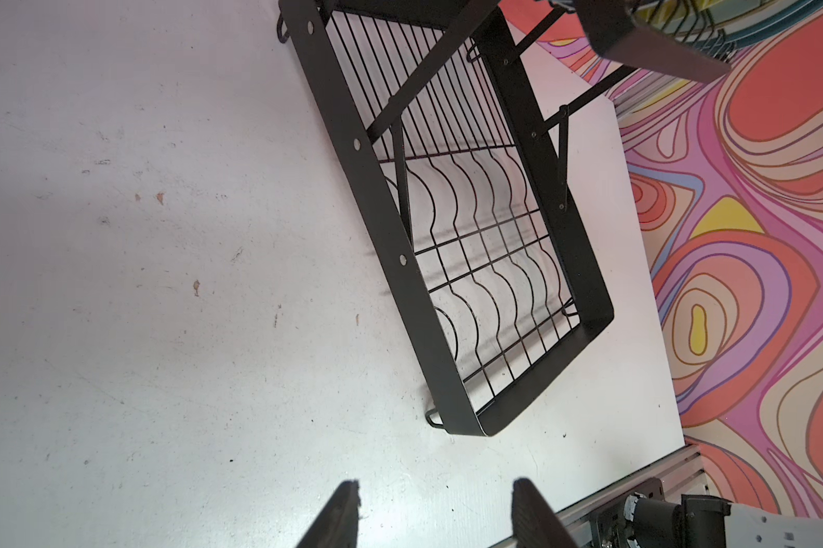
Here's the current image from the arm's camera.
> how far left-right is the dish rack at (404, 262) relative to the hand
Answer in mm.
Left: 22 millimetres.
